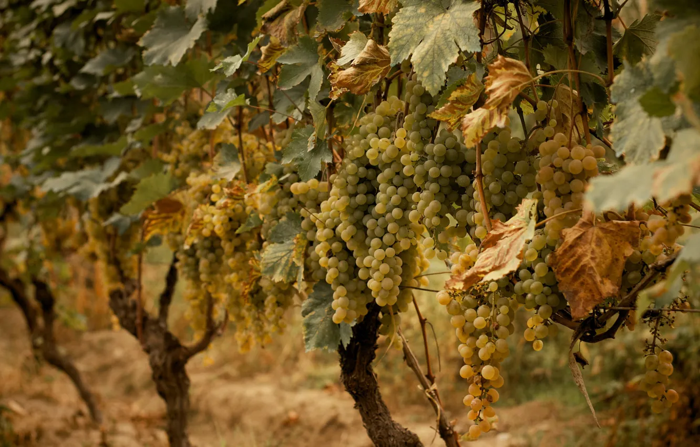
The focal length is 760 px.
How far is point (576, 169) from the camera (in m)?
0.703
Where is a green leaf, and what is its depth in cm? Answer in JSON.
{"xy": [635, 118], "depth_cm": 65.8}
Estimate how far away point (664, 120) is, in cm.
64.9
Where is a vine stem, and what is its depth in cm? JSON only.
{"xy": [482, 188], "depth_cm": 76.4}
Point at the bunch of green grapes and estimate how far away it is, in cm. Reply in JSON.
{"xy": [368, 219], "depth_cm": 89.7}
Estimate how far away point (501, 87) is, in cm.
71.4
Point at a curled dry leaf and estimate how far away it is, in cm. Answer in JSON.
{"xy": [593, 261], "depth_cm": 69.5}
